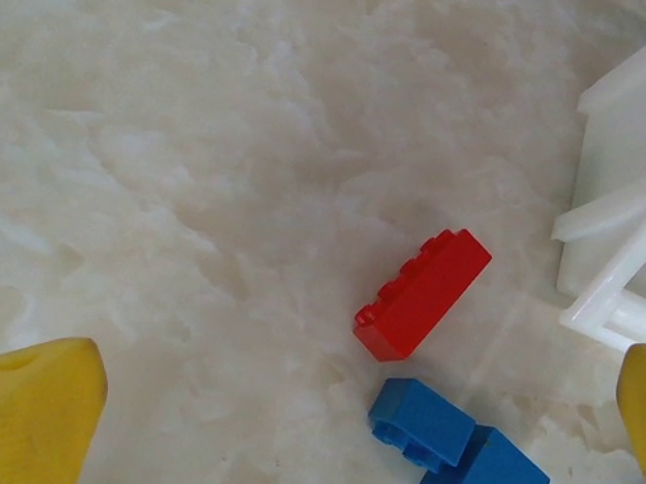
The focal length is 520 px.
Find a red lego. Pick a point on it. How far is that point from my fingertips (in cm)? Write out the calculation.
Where the fingertips would meet: at (361, 368), depth ≈ 9.4 cm
Red lego: at (421, 293), depth ≈ 22.0 cm
Forward = object depth - fingertip depth = 22.0 - 9.4 = 12.6 cm
Right of the fingertips ≈ 2.7 cm
Down from the fingertips ≈ 1.4 cm
Distance = sqrt(forward^2 + right^2 + down^2) = sqrt(12.6^2 + 2.7^2 + 1.4^2) = 13.0 cm
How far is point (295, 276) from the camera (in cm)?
23.9
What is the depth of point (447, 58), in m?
0.311
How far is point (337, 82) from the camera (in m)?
0.283
